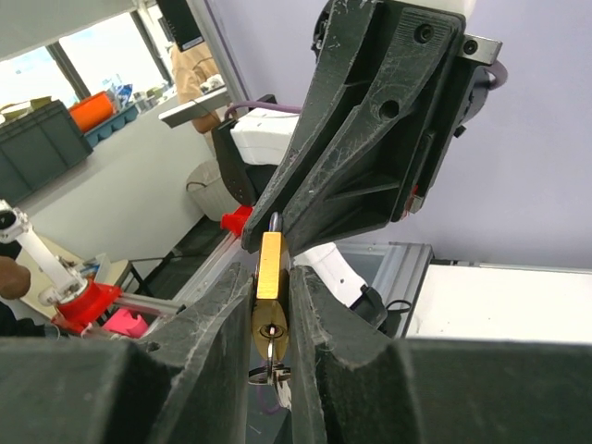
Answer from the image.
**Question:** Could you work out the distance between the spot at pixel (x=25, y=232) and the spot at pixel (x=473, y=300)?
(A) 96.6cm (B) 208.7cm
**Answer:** A

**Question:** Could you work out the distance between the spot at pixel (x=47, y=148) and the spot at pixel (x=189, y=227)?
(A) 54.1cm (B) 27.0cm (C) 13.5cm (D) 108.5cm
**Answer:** D

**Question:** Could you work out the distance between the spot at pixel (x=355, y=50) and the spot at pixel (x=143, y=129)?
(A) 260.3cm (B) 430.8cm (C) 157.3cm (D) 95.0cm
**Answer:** A

